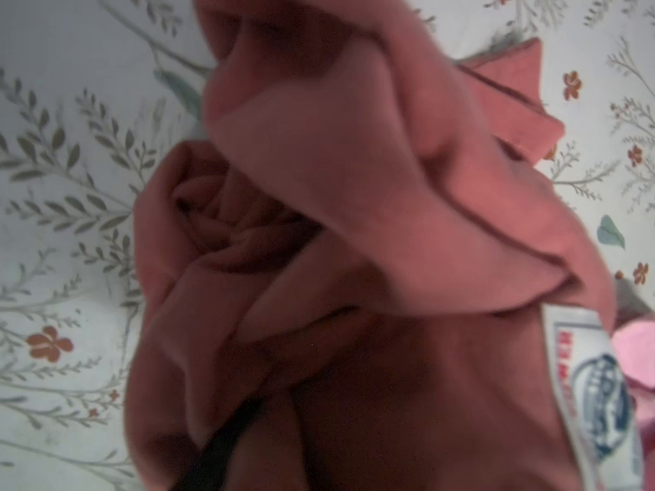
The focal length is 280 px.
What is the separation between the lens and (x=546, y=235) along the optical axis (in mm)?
75

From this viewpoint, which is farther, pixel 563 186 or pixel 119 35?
pixel 563 186

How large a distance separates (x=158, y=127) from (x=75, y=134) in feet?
0.098

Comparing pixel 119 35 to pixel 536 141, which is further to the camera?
pixel 536 141

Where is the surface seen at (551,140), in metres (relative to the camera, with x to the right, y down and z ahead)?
(0.117, -0.052, 0.142)

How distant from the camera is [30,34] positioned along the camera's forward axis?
10.5 cm

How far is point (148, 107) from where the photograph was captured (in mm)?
117

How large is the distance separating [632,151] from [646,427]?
178 millimetres

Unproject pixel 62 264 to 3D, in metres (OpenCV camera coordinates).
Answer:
(-0.108, 0.007, 0.114)

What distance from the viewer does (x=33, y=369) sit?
0.375 ft

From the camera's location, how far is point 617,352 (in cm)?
19.1

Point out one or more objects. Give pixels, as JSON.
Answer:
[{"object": "cloth", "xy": [364, 192]}]

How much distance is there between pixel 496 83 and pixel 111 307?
0.214 meters

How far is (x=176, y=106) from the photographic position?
119 millimetres

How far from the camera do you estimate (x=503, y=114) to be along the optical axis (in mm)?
137

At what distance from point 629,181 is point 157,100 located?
0.966 ft

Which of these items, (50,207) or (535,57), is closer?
(50,207)

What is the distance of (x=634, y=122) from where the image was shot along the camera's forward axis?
187mm
